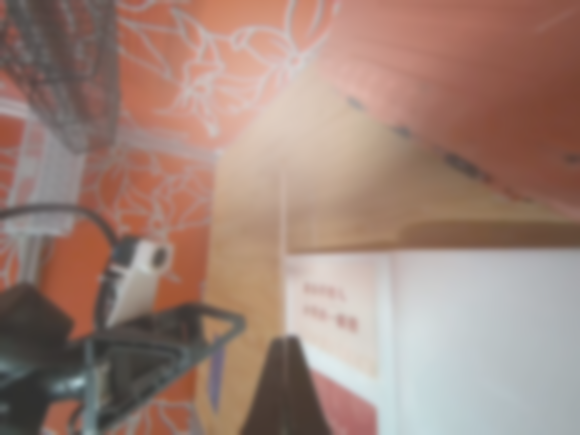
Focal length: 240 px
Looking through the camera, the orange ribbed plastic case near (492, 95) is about 5.3 inches away.
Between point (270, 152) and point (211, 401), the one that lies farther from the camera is point (211, 401).
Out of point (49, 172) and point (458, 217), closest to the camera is point (458, 217).
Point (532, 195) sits 4.6 inches from the camera.
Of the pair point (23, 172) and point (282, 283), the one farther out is point (23, 172).
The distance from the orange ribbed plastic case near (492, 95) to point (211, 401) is 29.2 inches.
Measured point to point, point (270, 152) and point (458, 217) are 15.0 inches apart.
